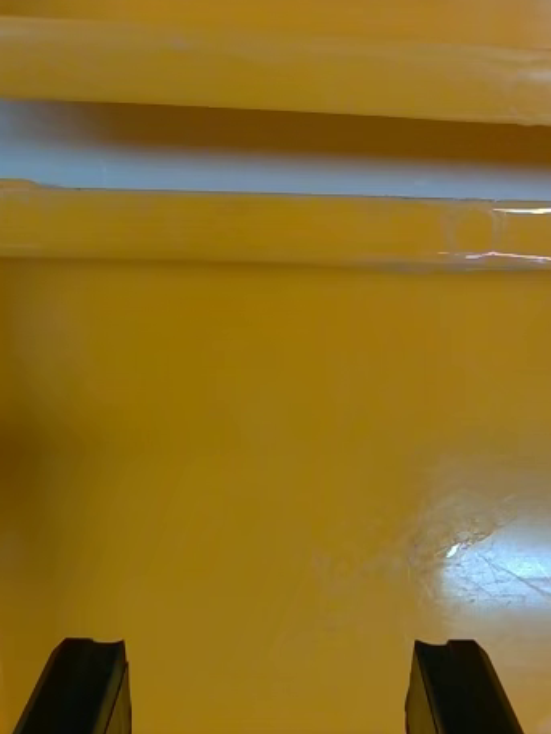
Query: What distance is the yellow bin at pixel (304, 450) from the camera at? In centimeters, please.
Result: 23.1
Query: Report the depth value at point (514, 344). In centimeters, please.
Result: 21.7
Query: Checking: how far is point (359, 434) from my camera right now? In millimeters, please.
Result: 229
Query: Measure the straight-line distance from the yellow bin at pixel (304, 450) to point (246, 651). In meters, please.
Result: 0.097
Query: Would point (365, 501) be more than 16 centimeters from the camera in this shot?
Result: yep
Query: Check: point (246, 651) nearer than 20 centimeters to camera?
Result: nope
